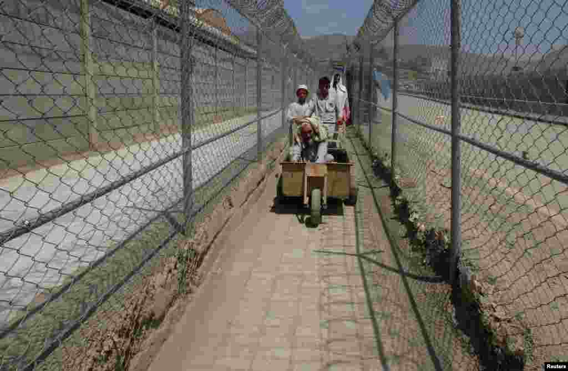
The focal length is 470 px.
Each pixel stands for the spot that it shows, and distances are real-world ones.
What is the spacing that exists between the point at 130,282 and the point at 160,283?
0.24 m

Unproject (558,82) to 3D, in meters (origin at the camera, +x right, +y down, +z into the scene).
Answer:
(1.44, -0.54, 2.48)

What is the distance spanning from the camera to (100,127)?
7.73m

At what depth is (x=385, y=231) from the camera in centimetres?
571

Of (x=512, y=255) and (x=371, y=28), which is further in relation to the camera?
(x=371, y=28)

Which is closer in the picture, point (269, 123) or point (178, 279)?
point (178, 279)

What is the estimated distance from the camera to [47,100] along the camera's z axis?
266 inches

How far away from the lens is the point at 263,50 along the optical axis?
8.21 m

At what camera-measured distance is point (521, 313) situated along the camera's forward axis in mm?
2838

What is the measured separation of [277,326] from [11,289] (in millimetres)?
1754

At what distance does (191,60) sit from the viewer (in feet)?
13.6

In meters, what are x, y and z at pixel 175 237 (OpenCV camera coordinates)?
(-0.88, 0.42, 3.81)

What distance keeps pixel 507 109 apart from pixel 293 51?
966cm

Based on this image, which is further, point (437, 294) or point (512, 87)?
point (437, 294)

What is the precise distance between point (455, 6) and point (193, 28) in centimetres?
224

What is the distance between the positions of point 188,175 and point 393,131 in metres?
4.05

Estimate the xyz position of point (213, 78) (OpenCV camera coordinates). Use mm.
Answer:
(-1019, -1546, 6789)

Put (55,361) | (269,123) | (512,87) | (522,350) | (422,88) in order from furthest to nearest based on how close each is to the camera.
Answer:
1. (269,123)
2. (422,88)
3. (512,87)
4. (522,350)
5. (55,361)

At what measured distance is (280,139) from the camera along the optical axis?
1152cm

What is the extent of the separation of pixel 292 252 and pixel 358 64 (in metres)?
12.4

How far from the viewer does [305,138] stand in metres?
6.70

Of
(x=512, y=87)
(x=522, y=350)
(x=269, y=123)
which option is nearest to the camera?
(x=522, y=350)

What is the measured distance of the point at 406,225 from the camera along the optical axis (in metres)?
5.64
